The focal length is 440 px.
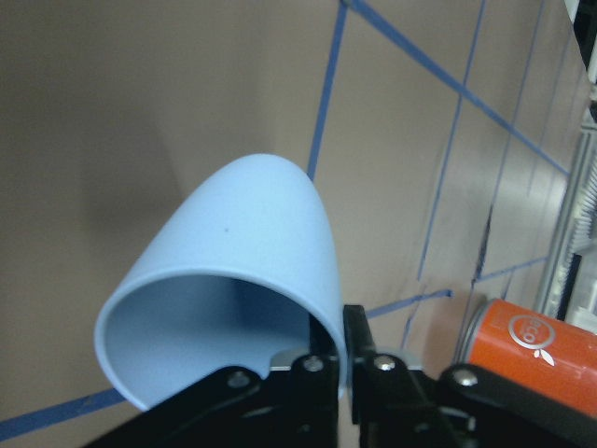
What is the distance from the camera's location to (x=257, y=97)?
0.246 metres

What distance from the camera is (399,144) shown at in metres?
0.388

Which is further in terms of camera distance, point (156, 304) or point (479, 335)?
point (479, 335)

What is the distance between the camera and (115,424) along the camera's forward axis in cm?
22.9

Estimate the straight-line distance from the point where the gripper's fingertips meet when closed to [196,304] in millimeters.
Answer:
63

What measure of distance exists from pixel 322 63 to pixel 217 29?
86mm

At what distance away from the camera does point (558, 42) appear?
0.709 meters

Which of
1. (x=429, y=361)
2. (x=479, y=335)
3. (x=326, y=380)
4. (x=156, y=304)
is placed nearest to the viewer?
(x=326, y=380)

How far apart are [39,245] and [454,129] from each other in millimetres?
417

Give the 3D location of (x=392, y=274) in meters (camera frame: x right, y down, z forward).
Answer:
(0.088, 0.053, 0.446)

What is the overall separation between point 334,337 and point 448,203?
0.423 meters

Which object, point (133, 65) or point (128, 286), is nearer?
point (128, 286)

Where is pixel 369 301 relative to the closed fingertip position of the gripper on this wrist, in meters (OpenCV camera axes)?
(0.050, 0.038, 0.262)

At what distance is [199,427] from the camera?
9.1 cm

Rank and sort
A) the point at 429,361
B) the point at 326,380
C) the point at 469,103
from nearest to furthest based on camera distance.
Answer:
the point at 326,380, the point at 469,103, the point at 429,361

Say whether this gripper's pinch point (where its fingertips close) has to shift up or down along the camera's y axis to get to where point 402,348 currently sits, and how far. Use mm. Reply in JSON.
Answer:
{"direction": "down", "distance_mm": 112}

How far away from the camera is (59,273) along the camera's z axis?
18.6cm

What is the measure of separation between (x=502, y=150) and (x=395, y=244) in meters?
0.300

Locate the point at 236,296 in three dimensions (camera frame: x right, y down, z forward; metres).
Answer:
(-0.032, 0.034, 0.203)

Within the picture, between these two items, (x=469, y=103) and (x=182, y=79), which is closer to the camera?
(x=182, y=79)

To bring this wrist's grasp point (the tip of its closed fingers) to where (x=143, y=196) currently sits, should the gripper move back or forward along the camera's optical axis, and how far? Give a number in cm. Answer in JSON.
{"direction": "forward", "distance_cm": 4.8}

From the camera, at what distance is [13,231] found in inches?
6.61

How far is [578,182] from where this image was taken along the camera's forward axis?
1135 mm

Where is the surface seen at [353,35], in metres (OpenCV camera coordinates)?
(0.032, -0.128, 0.297)

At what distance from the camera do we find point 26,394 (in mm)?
188

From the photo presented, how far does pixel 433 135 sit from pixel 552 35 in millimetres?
402

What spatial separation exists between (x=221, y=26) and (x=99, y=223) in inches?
4.39
